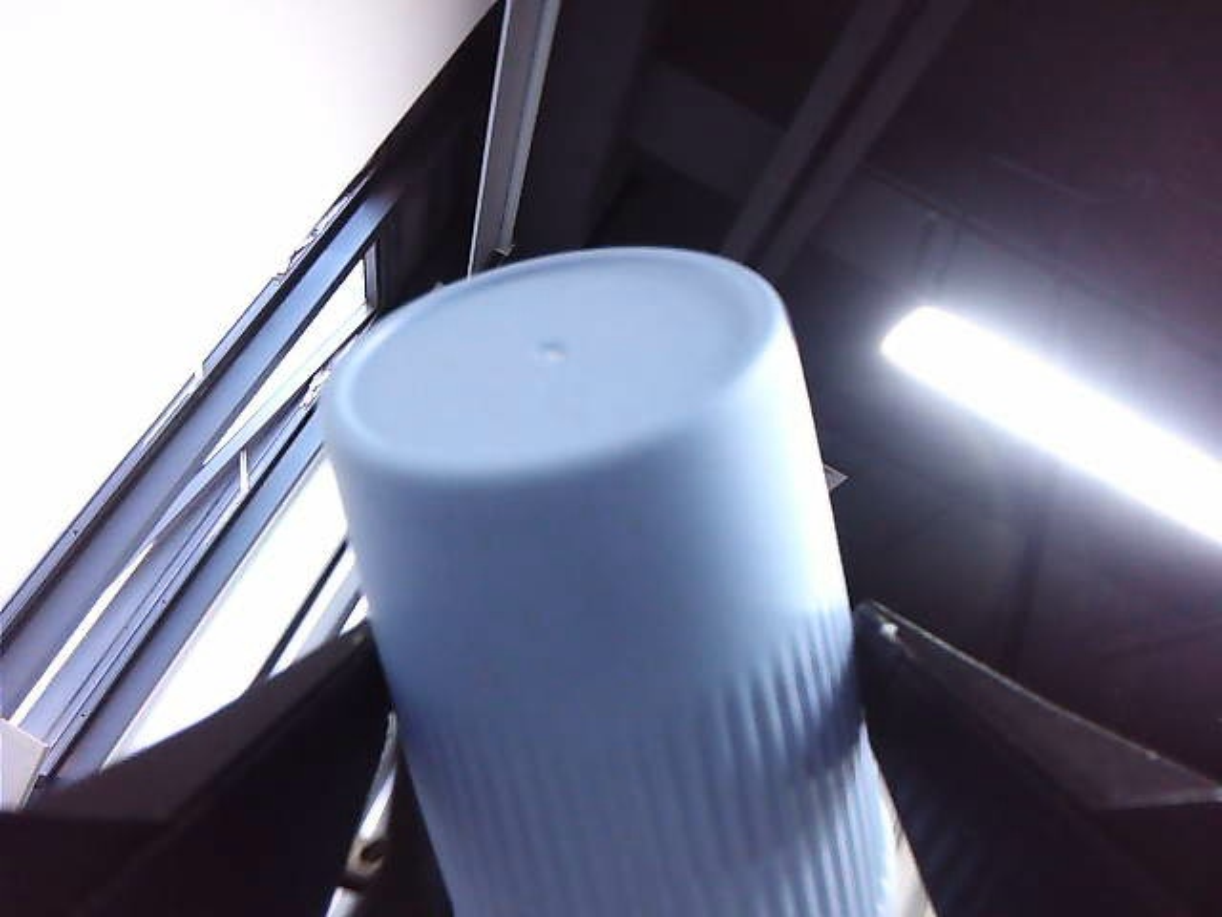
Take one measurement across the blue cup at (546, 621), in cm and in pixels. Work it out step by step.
Actual size: about 5.8 cm
Endpoints: (381, 656), (839, 561)
Size in pixels = sqrt((839 - 381)^2 + (656 - 561)^2) = 468 px
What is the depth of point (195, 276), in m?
1.437
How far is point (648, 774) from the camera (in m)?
0.096
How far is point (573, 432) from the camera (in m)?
0.090
